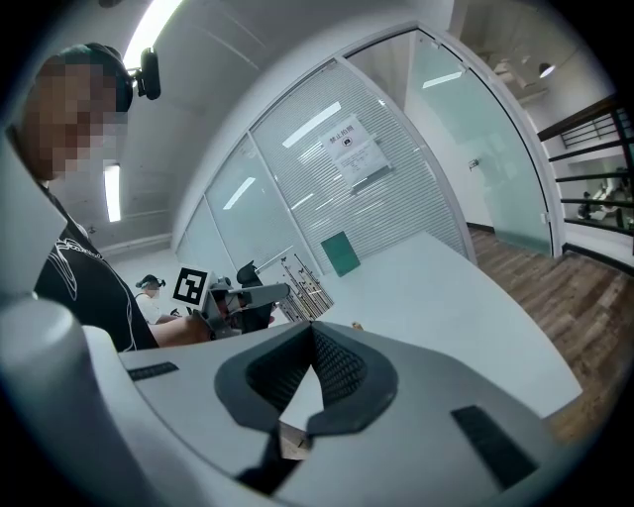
Of the two, the surface at column 393, row 331 and the surface at column 324, row 170, which is closest to the camera?
[a] the surface at column 324, row 170
[b] the surface at column 393, row 331
[b] the surface at column 393, row 331
Let me know the depth of the surface at column 282, row 127.
[a] 0.60 metres
[b] 1.12 metres
[b] 1.12 metres
I'd like the distance from the camera to the surface at column 185, row 276.
[a] 0.19 metres
[b] 1.54 metres
[c] 0.77 metres
[d] 0.38 metres
[a] 0.19 metres
Please tell me the depth of the surface at column 305, row 168 as seen from the camera.
[a] 1.13 metres
[b] 2.40 metres
[a] 1.13 metres
What is the depth value of the surface at column 251, row 207?
[a] 1.47 metres
[b] 3.10 metres
[a] 1.47 metres
How far do you reckon the surface at column 393, row 331 is from the surface at column 305, row 168?
[a] 1.22 metres
[b] 0.60 metres
[a] 1.22 metres
